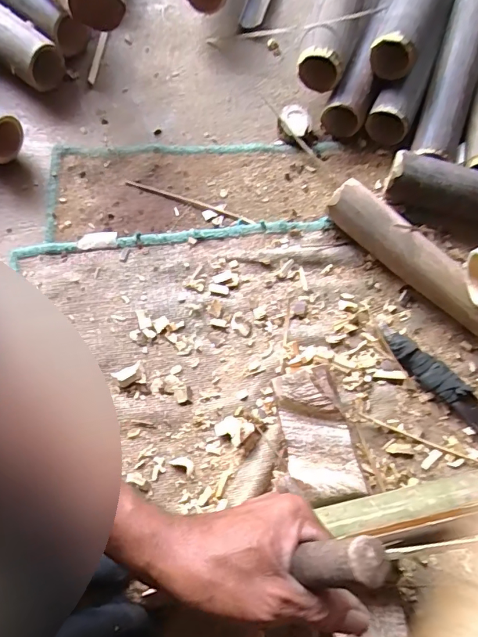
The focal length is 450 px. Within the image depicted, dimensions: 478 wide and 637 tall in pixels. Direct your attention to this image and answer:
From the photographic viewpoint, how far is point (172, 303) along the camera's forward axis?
0.56 metres

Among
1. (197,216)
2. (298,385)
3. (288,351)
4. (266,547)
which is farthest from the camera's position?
(197,216)

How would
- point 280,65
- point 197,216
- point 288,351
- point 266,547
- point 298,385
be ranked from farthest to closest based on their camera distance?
point 280,65 > point 197,216 > point 288,351 > point 298,385 > point 266,547

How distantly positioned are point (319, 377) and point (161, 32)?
0.55 meters

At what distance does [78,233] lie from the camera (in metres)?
0.58

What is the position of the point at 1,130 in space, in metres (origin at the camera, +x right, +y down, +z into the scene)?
(-0.286, -0.224, 0.565)

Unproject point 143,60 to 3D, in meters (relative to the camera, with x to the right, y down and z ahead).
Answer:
(-0.135, -0.361, 0.672)

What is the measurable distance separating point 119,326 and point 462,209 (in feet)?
1.49

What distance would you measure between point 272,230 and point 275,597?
1.447 ft

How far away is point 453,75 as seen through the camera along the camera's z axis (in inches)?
23.43

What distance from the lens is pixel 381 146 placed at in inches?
24.77

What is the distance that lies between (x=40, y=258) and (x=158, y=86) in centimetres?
30.0

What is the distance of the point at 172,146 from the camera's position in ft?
2.06

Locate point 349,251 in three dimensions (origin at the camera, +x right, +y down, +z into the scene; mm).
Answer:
(141, -84, 589)

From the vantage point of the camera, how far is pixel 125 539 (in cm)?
26.0

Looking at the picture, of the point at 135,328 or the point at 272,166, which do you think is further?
the point at 272,166

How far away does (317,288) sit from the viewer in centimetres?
57.4

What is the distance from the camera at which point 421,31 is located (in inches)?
23.13

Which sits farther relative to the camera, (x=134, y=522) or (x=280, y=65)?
(x=280, y=65)

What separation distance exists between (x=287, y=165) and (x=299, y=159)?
17 millimetres

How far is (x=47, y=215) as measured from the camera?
59.1cm

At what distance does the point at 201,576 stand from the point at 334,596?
0.08m

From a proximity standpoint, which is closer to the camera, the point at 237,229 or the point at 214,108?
the point at 237,229
